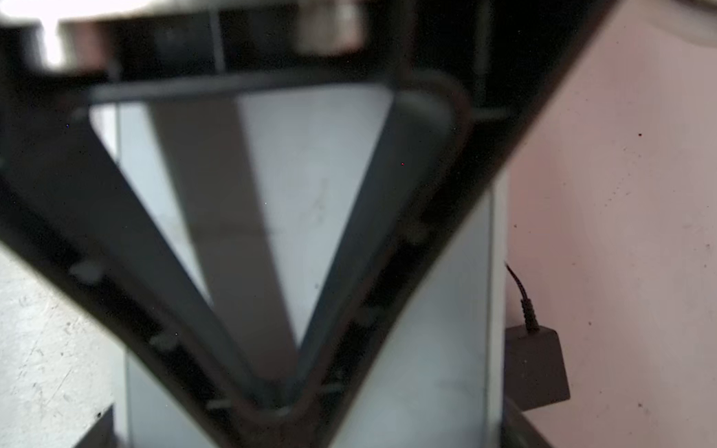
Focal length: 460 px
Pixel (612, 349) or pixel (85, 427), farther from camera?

pixel (612, 349)

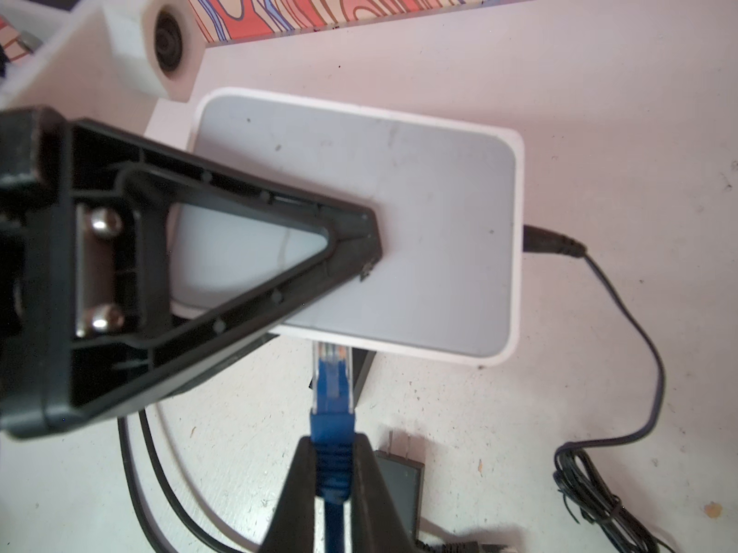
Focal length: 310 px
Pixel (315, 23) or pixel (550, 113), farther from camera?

pixel (315, 23)

